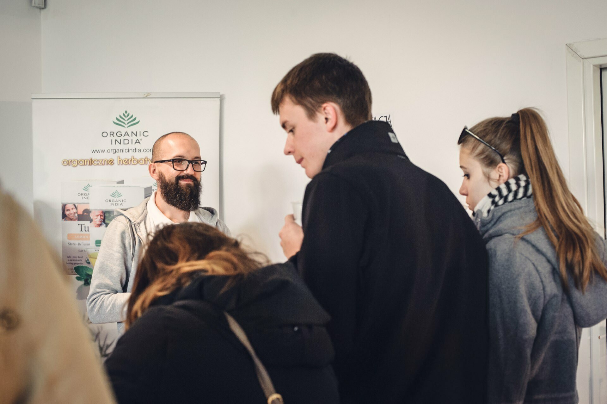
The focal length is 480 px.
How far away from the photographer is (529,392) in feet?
4.59

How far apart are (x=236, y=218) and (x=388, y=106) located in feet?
3.79

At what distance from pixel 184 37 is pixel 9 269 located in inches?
120

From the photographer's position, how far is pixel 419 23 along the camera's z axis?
2688 mm

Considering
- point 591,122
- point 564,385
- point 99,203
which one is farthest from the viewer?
point 99,203

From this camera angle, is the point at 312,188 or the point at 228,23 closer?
the point at 312,188

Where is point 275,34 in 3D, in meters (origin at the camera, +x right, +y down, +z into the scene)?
(-0.17, -1.03, 2.98)

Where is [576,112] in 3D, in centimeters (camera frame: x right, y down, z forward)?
(134, -44, 237)

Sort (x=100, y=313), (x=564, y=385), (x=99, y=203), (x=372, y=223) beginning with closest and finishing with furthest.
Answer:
(x=372, y=223)
(x=564, y=385)
(x=100, y=313)
(x=99, y=203)

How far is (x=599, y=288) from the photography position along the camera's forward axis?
1.36m

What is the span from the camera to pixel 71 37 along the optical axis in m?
3.23

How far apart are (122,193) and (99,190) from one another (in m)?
0.15

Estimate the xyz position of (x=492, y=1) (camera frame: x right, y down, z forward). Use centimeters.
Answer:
(99, -105, 252)

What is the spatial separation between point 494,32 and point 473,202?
1351 millimetres

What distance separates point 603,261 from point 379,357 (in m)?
0.81

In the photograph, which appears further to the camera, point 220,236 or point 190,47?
point 190,47

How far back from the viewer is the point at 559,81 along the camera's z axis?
2398mm

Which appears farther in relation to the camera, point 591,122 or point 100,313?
point 591,122

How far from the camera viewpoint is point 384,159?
1086mm

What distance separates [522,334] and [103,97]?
266 centimetres

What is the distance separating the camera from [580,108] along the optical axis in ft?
7.76

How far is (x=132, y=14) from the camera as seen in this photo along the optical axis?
10.4ft

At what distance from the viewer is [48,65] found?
3264 mm
